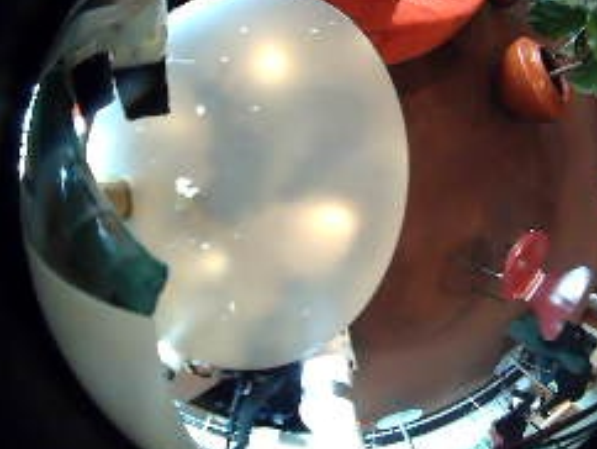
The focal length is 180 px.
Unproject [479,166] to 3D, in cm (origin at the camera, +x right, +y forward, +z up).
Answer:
(119.0, 79.7, 34.3)

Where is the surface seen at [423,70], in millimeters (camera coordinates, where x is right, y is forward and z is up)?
(750, 732, 987)

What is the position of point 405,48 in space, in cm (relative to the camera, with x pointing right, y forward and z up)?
(47.4, 53.5, 86.4)

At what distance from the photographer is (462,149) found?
0.80 metres

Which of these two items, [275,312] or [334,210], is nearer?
[334,210]

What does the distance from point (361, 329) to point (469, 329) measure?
103.0cm

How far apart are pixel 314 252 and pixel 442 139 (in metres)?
1.14

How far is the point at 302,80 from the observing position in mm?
237

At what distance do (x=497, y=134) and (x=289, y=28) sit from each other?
5.033ft

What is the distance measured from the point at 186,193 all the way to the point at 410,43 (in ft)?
3.55

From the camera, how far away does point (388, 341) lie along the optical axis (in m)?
1.20

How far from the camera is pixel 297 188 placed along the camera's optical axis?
27.5 cm

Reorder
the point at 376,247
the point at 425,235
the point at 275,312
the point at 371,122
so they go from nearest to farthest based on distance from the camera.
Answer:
1. the point at 371,122
2. the point at 376,247
3. the point at 275,312
4. the point at 425,235

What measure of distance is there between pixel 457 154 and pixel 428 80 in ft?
1.78

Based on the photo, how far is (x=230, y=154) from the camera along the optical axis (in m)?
0.28

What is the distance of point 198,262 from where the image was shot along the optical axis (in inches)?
13.14

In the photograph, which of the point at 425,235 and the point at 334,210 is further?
the point at 425,235

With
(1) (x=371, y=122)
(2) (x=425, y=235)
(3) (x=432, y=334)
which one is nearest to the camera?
(1) (x=371, y=122)

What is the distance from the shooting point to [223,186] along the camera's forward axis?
294 millimetres

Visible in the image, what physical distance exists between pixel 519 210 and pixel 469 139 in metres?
0.80

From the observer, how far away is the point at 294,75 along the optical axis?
237 millimetres

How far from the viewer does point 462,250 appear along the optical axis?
37.38 inches

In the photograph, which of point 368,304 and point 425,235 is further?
point 368,304
